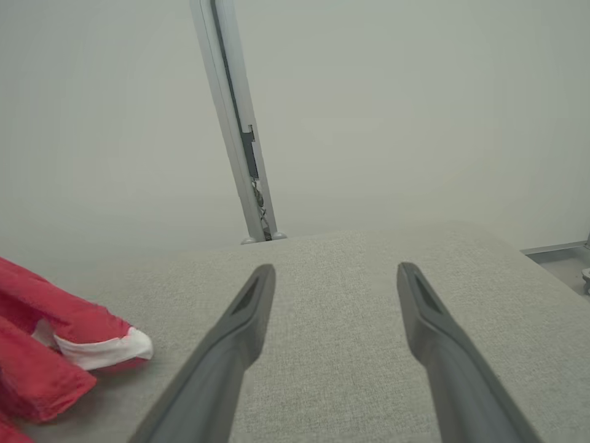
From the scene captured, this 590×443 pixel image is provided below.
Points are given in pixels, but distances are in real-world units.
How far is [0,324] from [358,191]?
65.2cm

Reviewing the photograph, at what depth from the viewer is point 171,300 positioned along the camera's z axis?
1.151 feet

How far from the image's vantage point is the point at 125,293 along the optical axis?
385mm

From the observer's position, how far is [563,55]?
61.5 cm

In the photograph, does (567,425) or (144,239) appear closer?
(567,425)

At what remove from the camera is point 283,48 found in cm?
62.0

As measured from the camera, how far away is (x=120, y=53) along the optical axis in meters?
0.616

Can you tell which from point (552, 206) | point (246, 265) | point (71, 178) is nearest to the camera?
point (246, 265)

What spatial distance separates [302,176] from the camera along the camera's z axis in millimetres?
726

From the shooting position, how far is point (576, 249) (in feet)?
2.743

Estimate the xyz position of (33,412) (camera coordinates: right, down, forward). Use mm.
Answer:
(-171, 125, 202)

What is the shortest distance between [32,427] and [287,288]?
0.229 m

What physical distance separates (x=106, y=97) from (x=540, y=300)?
78.1 centimetres

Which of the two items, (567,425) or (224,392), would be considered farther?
(567,425)

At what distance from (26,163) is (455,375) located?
2.855ft

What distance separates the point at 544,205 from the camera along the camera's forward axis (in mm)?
763

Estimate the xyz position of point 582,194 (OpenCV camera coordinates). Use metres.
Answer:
(0.798, -0.079, 0.750)

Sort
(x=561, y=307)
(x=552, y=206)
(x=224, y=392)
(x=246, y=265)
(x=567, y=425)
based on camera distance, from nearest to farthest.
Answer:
(x=224, y=392), (x=567, y=425), (x=561, y=307), (x=246, y=265), (x=552, y=206)

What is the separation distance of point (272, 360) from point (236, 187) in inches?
21.01

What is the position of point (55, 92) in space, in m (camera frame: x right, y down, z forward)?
(-0.454, -0.244, 0.637)

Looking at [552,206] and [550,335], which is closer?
[550,335]

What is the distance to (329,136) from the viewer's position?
27.08 inches

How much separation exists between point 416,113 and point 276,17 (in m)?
0.340
